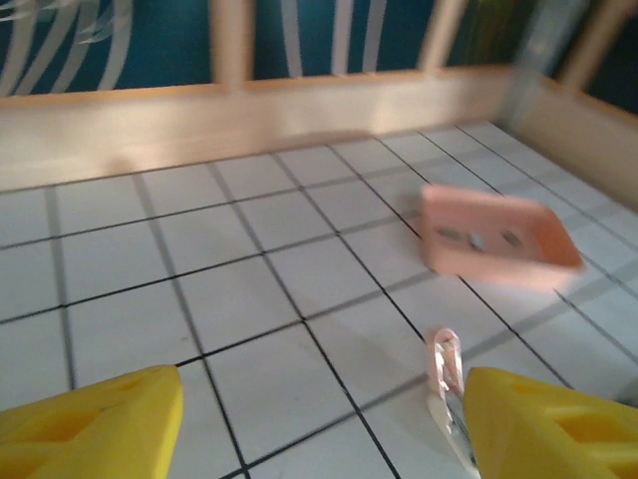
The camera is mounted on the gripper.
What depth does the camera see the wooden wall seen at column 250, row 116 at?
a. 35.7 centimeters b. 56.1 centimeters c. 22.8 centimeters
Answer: b
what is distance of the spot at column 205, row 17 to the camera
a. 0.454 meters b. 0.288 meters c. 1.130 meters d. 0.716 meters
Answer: a
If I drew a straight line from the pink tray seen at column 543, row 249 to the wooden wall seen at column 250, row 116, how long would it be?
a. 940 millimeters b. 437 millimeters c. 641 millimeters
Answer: b
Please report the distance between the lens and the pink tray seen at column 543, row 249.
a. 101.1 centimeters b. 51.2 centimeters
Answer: b
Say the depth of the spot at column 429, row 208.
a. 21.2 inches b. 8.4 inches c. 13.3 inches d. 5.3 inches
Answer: a
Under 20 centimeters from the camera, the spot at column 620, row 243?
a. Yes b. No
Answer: b
